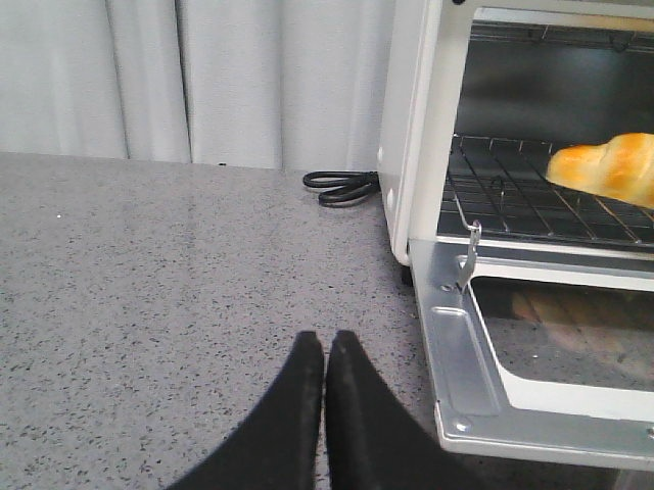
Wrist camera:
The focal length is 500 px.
Operator: Can you tell how far point <320, 213> is from the camera? Tell me briefly.
Robot: That's 48.2 centimeters.
Operator: Order point <413, 381> and point <54, 52> by distance to the camera: which is closest? Tell me briefly.
Robot: Point <413, 381>.
Operator: Estimate how far point <54, 52> lies from point <170, 424> in the physical scene. Tell me briefly.
Robot: My estimate is 47.6 centimeters.
